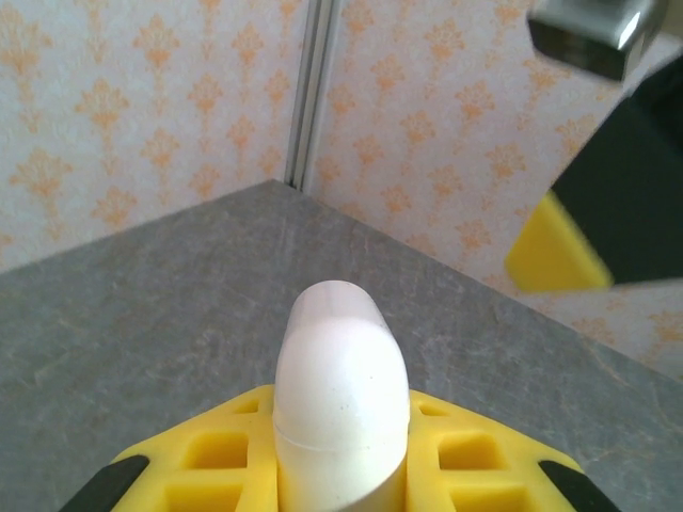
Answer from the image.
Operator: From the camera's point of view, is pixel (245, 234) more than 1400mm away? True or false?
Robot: false
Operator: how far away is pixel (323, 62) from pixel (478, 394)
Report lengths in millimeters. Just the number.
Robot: 540
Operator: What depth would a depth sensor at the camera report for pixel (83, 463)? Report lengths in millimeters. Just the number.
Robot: 300
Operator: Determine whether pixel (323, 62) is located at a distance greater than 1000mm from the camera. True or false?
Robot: false
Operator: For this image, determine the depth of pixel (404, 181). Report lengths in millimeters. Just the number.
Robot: 687
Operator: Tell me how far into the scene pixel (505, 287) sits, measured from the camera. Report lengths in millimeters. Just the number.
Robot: 659
